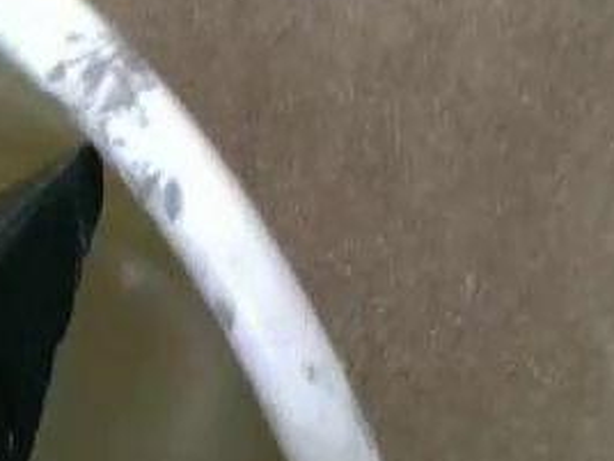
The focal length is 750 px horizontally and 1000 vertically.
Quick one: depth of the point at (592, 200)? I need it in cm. Somewhere near 36.2 centimeters.
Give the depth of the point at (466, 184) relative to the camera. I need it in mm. The depth is 365 millimeters.
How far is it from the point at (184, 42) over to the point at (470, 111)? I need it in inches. It comes to 5.7 inches.
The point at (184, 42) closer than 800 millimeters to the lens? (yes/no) yes
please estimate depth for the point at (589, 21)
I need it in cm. Somewhere near 36.3 centimeters.
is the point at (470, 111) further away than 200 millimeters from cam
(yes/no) yes
